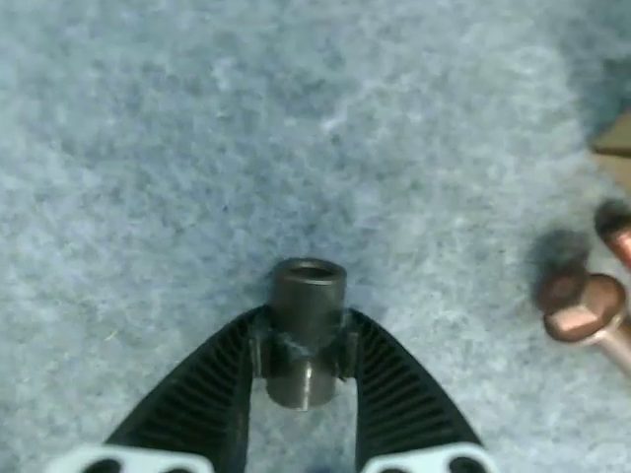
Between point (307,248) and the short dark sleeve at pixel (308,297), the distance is 3.2 cm.
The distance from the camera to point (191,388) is 9.3 cm.
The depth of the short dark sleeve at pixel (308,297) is 11.5 cm.
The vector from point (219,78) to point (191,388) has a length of 8.9 cm.
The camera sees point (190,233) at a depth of 14.5 cm.
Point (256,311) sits 12.6 cm from the camera.
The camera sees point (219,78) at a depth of 13.4 cm.
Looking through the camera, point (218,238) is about 14.5 cm away.
